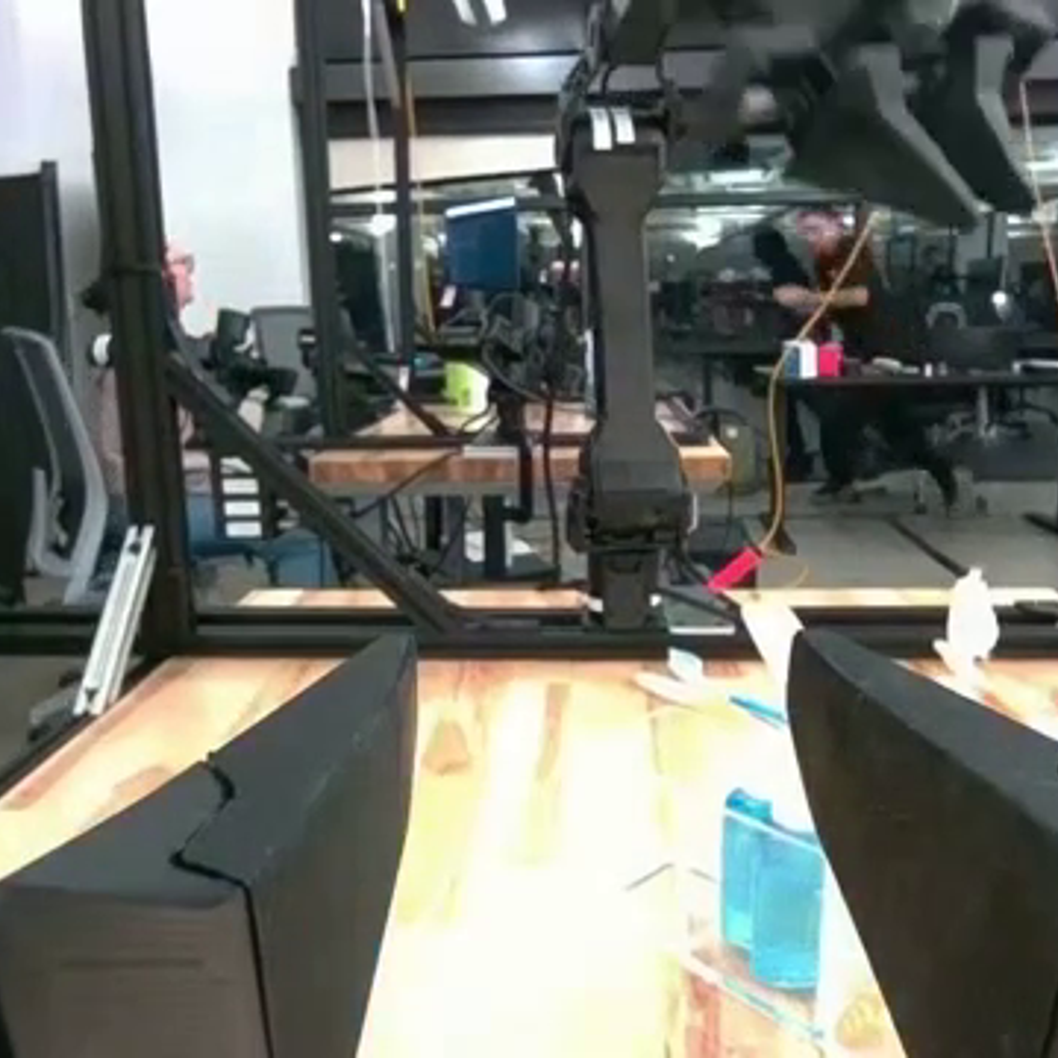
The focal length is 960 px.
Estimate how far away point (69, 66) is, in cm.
338.5
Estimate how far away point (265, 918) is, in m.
0.062
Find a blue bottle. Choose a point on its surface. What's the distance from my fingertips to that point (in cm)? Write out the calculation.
Where the fingertips would meet: at (623, 688), depth ≈ 10.9 cm
Blue bottle: at (750, 809), depth ≈ 38.4 cm
Forward = object depth - fingertip depth = 38.4 - 10.9 = 27.5 cm
Right of the fingertips ≈ 7.8 cm
Down from the fingertips ≈ 9.6 cm
Total distance = sqrt(forward^2 + right^2 + down^2) = sqrt(27.5^2 + 7.8^2 + 9.6^2) = 30.2 cm
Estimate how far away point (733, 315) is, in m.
4.038
